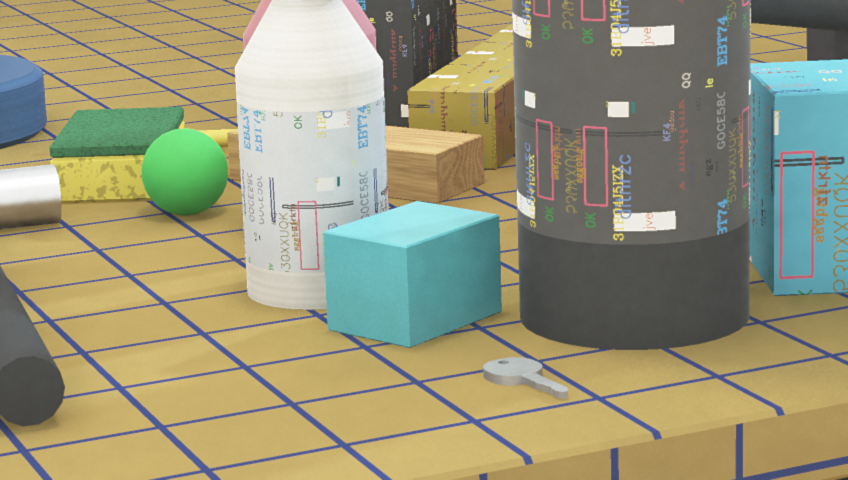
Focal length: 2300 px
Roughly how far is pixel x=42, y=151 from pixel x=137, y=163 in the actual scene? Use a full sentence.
Pixel x=137, y=163 lies at a distance from pixel x=42, y=151 of about 5.4 inches.

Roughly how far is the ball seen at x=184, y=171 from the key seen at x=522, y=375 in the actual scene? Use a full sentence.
The key seen at x=522, y=375 lies at a distance from the ball seen at x=184, y=171 of about 11.1 inches.

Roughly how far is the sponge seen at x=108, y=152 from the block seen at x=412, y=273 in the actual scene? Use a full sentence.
The block seen at x=412, y=273 lies at a distance from the sponge seen at x=108, y=152 of about 11.1 inches.

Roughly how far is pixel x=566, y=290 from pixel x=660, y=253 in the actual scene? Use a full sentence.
Pixel x=660, y=253 lies at a distance from pixel x=566, y=290 of about 1.5 inches.

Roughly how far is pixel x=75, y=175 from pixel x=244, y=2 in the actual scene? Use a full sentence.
Pixel x=244, y=2 lies at a distance from pixel x=75, y=175 of about 23.7 inches.

